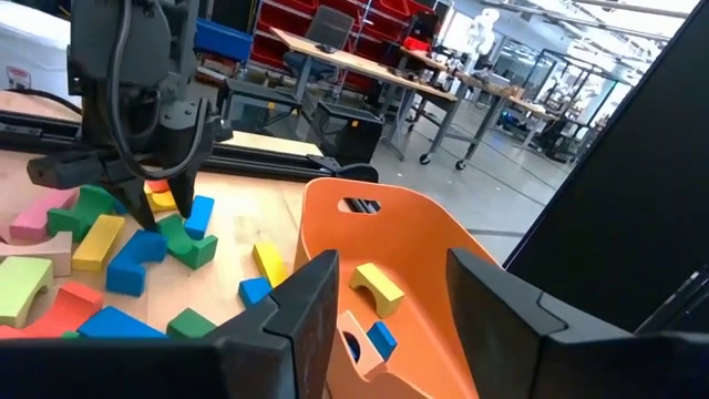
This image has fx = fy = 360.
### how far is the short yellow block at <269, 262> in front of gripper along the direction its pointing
26 centimetres or so.

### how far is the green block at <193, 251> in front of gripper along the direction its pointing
23 centimetres or so.

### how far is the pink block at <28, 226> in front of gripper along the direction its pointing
20 centimetres or so.

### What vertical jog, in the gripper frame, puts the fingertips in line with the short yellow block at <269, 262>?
You'd move 15 centimetres down.

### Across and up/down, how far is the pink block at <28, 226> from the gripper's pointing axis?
Move 32 centimetres left and 8 centimetres down.

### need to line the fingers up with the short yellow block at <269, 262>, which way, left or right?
Pretty sure it's left.

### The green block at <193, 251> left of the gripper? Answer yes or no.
Yes

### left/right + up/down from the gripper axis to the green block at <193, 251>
Go 18 centimetres left and 12 centimetres down.

